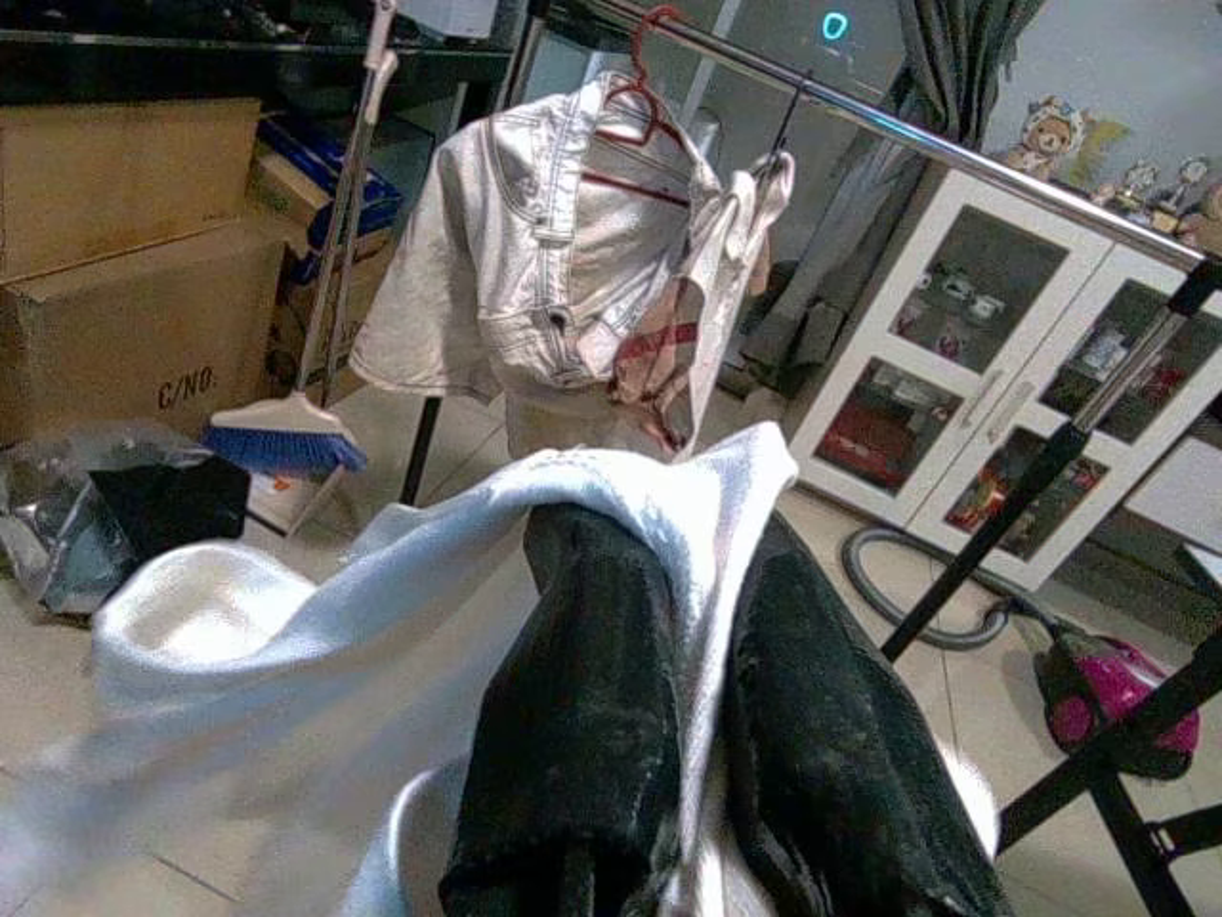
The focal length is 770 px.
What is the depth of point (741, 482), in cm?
8.3
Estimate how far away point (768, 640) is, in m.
0.066
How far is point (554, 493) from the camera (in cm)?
8.4
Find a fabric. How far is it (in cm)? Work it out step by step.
Pixel: (527, 268)
Edges: (510, 423), (644, 109)
Size in pixels = √((644 − 510)² + (423 − 109)²) = 341 px
Real size ≈ 40.4 cm
Distance from the camera = focal length × real size ÷ size in pixels = 770 × 40.4 ÷ 341 = 91.2 cm
